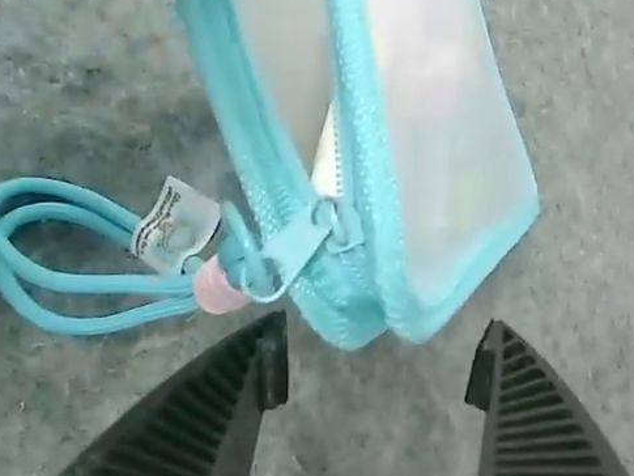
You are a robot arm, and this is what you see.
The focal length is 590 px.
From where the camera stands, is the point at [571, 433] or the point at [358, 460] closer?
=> the point at [571, 433]
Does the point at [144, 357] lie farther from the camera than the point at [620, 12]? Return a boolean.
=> false
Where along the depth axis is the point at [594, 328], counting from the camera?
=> 28.3 centimeters
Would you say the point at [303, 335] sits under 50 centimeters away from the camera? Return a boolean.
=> true
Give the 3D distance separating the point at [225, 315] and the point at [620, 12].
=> 30.0 centimeters
